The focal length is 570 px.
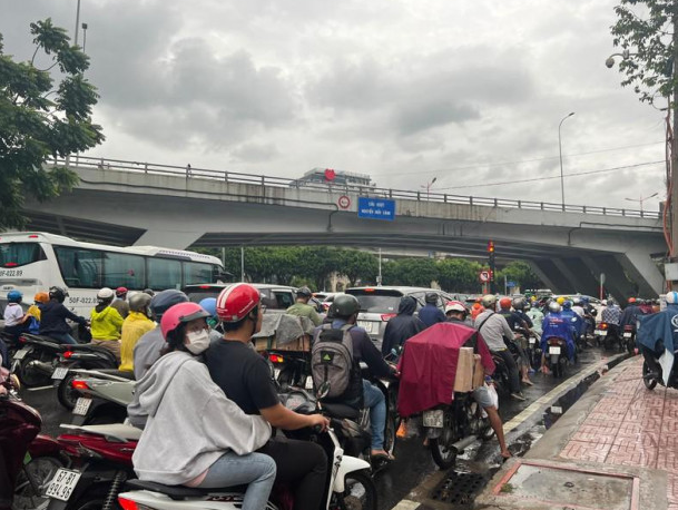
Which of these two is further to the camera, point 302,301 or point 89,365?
point 302,301

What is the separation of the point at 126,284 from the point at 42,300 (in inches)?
357

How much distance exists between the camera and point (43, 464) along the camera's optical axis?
411cm

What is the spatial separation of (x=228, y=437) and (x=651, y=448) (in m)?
4.85

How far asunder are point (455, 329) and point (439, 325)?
18 centimetres

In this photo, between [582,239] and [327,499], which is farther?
[582,239]

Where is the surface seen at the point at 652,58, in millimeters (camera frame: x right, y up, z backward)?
(8841, 5534, -16012)

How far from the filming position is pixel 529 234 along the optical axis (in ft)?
121

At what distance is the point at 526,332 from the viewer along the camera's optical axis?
1123cm

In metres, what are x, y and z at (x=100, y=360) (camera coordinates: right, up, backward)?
(-3.00, -1.32, -7.18)

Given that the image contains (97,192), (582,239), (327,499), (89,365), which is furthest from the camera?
(582,239)

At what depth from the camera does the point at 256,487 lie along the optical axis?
272 centimetres

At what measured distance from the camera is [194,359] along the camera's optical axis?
2.69 metres

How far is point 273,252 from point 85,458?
195ft

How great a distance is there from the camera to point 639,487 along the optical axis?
4.53 metres

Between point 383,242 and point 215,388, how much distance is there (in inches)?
1439

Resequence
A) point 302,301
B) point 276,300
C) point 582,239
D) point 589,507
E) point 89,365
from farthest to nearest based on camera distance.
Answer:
point 582,239 → point 276,300 → point 302,301 → point 89,365 → point 589,507

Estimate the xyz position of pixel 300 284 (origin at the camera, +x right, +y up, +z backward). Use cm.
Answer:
(-460, -348, -6740)

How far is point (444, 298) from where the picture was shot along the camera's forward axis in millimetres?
11947

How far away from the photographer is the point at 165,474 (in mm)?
2576

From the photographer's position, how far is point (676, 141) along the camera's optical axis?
15734mm

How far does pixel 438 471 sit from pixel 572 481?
1.20 metres
